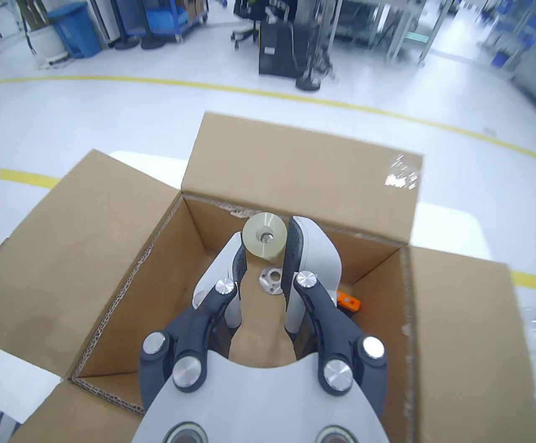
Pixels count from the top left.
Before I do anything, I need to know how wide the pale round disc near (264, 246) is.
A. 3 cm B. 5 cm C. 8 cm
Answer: A. 3 cm
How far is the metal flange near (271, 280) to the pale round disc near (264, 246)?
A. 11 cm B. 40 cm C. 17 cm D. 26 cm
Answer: D. 26 cm
